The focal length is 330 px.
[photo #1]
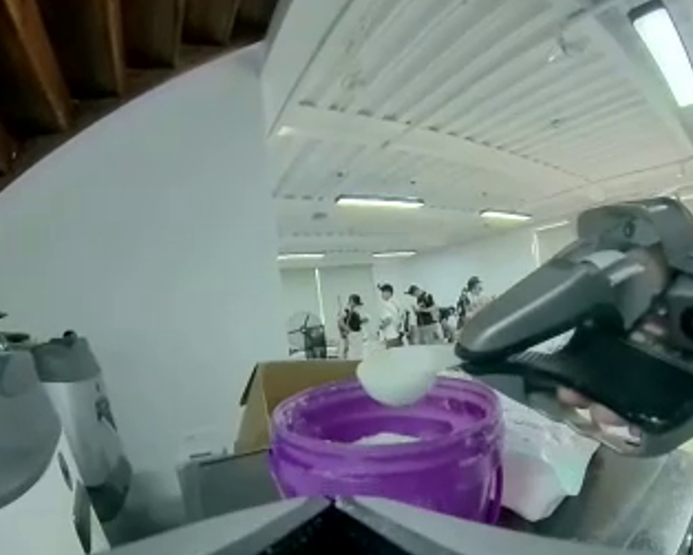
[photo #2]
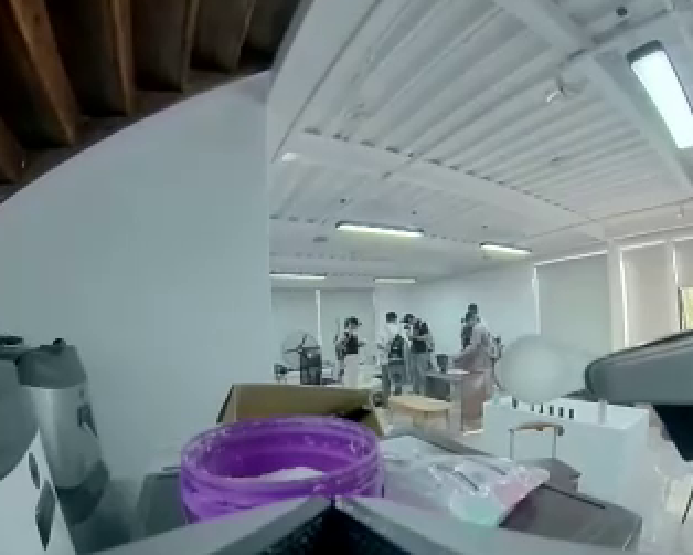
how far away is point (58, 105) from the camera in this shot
0.90 meters.
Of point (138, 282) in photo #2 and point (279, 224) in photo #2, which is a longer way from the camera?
Point (279, 224) in photo #2.
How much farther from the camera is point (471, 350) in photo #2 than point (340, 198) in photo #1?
0.73 meters.
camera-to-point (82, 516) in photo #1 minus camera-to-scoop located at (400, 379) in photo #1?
0.11 meters.
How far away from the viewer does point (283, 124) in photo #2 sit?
1.97 meters.
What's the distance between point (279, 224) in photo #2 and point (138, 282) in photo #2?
2.71 meters.
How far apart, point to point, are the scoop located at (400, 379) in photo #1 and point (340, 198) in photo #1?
3.81 meters.
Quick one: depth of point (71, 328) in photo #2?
1.09 meters.
